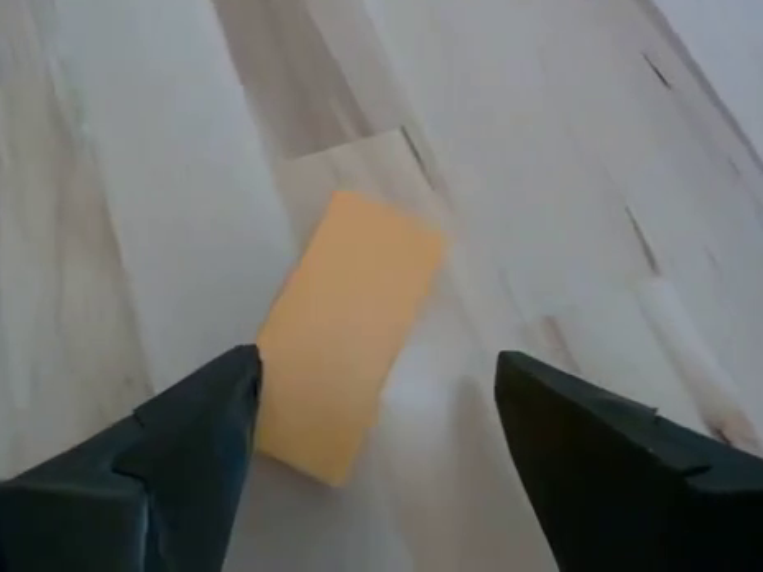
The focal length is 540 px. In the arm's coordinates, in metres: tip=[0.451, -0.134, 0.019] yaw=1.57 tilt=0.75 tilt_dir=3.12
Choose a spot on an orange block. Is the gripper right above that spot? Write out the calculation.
Orange block: pixel (347, 334)
Going straight down, the gripper lands at: (376, 383)
Gap right in the picture: about -0.006 m
Gap up in the picture: about 0.011 m
Picture right, in the arm's axes = (cos(yaw), sin(yaw)) = (cos(1.57), sin(1.57)) = (0.001, 1.000)
Picture up, in the arm's axes = (-sin(yaw), cos(yaw)) = (-1.000, 0.001)
Move = gap right * picture right + gap up * picture up = -0.006 * (0.001, 1.000) + 0.011 * (-1.000, 0.001) = (-0.011, -0.006) m
Target = tip + move = (0.451, -0.134) + (-0.011, -0.006) = (0.440, -0.140) m
Distance to move = sqrt((-0.011)^2 + (-0.006)^2) = 0.013 m
Lined up (within 0.02 m)? 0.013 < 0.02, so yes
